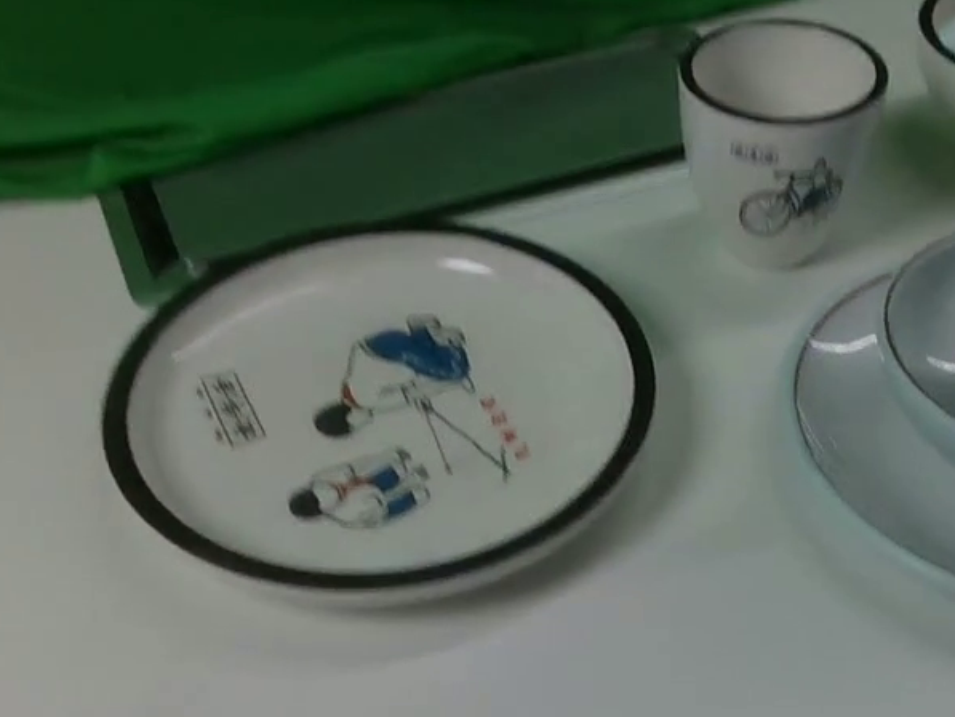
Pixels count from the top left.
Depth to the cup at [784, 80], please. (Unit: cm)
It's roughly 55.8 centimeters from the lens.
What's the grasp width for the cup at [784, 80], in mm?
I'd put it at 67 millimeters.
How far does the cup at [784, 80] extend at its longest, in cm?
Around 9.5 centimeters long.
